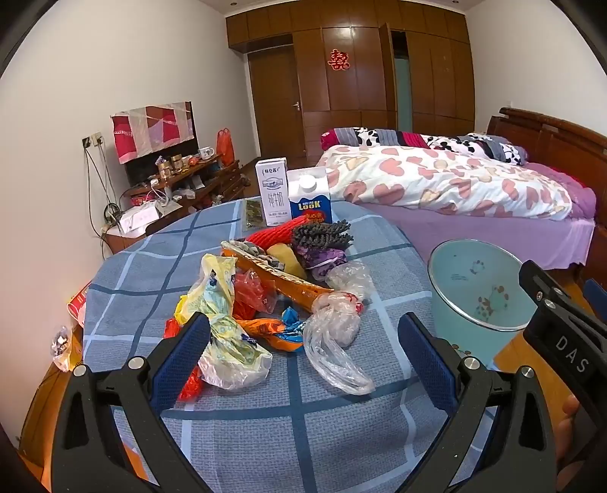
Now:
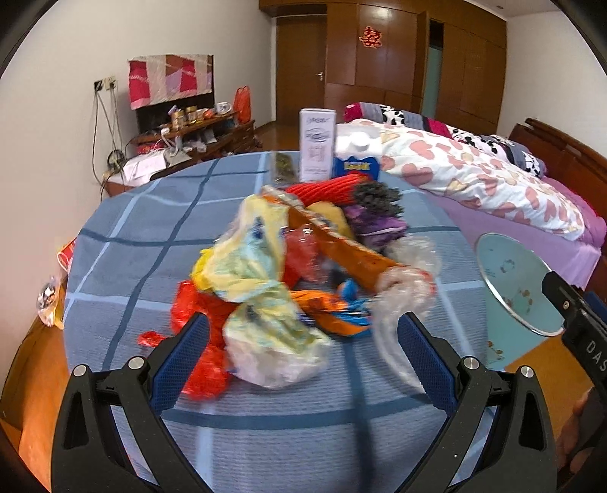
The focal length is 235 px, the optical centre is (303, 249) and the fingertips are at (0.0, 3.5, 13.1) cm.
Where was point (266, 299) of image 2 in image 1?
[219, 326]
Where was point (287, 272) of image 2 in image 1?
[244, 306]
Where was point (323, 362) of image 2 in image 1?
[265, 371]
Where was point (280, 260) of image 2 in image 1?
[230, 299]
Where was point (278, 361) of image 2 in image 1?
[232, 370]
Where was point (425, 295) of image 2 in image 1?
[348, 314]
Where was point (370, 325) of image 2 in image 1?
[302, 342]
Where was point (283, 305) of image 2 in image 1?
[231, 330]
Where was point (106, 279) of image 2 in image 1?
[115, 323]
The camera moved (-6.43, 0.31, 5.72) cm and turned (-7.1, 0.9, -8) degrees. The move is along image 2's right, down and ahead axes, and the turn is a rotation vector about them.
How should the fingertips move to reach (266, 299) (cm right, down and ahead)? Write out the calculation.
Same point in image 1: (219, 326)
Lens distortion: too large to triangulate
Depth: about 14.4 cm
Right of the camera = (x - centre x) * depth / focal length = (266 - 303) * 14.4 / 235 = -2.3 cm
Down from the camera = (y - centre y) * depth / focal length = (299 - 249) * 14.4 / 235 = 3.1 cm
Offset = (right, down, depth) - fingertips = (-2.3, 3.1, 14.4) - (0.0, 3.5, 13.1) = (-2.3, -0.4, 1.3) cm
Would closing now pinch that exact spot? maybe
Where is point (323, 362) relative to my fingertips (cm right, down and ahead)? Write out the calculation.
Same point in image 1: (265, 371)
Lens distortion: too large to triangulate
Depth: about 14.6 cm
Right of the camera: about 1.3 cm
Down from the camera: about 7.7 cm
Offset = (right, down, depth) - fingertips = (1.3, 7.7, 14.6) - (0.0, 3.5, 13.1) = (1.3, 4.2, 1.5) cm
Would closing now pinch that exact spot? no
